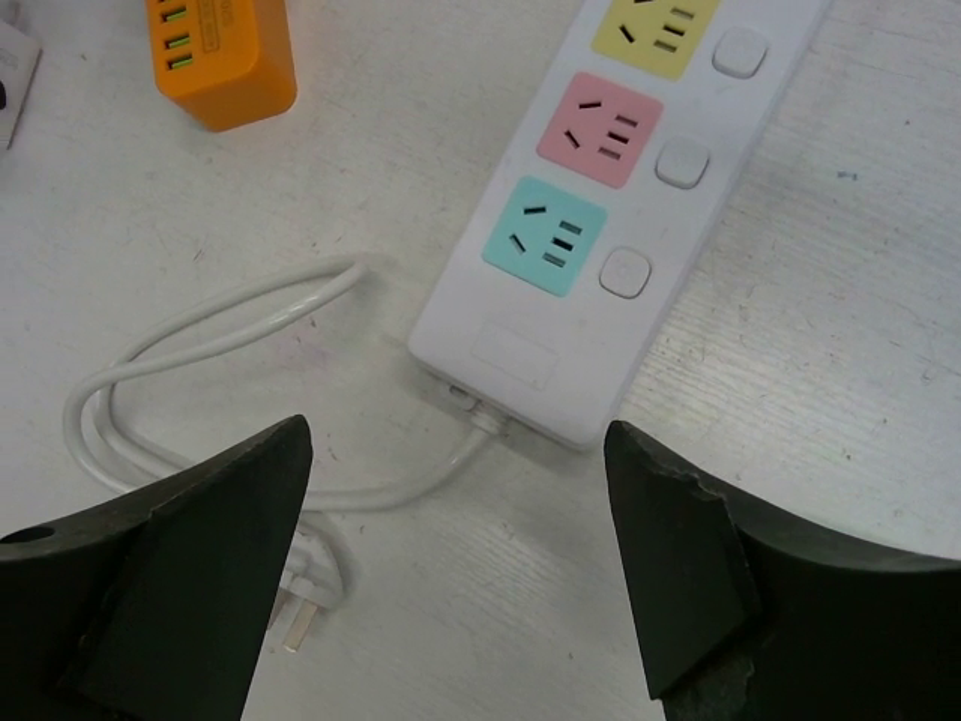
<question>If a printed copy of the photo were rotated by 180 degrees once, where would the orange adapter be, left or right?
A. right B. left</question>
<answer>A</answer>
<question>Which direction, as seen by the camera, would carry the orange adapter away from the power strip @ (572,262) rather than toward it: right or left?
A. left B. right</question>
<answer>A</answer>
